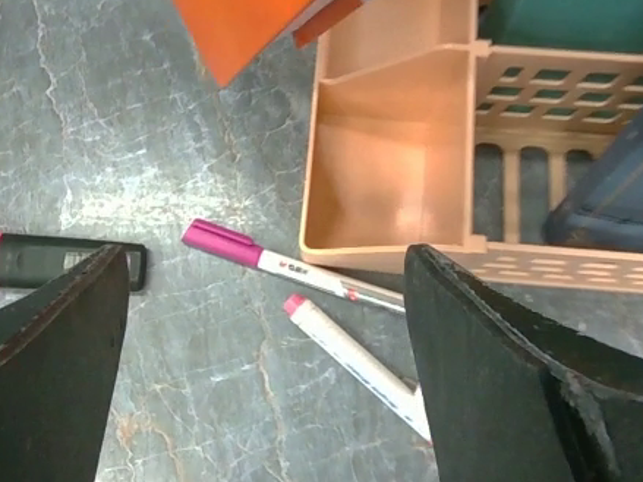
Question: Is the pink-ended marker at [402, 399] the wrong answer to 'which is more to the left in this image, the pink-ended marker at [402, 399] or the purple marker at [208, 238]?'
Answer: Yes.

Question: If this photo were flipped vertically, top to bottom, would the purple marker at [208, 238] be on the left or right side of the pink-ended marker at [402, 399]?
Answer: Left.

